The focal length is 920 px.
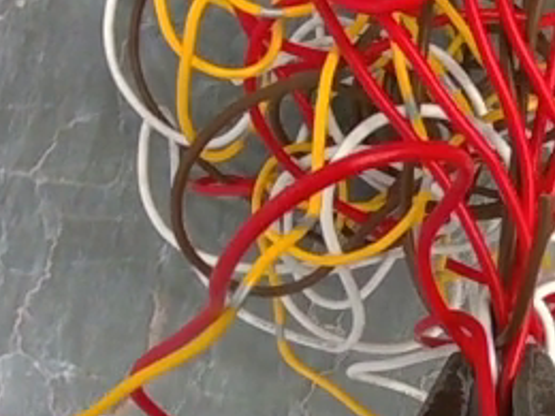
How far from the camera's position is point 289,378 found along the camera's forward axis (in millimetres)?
216

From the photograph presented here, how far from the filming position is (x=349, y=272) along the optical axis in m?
0.21

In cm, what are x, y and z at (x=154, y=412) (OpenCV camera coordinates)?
(-2.7, 4.8, 22.4)

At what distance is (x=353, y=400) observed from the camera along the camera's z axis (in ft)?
0.70

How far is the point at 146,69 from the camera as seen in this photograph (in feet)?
0.70

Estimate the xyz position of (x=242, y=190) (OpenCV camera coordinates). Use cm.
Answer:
(-0.6, -0.3, 20.3)

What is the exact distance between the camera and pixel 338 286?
0.21m

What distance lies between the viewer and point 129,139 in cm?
21.5

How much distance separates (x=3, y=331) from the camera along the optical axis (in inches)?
8.96

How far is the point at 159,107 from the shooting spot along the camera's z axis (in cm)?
21.3

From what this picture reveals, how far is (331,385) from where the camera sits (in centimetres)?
21.5
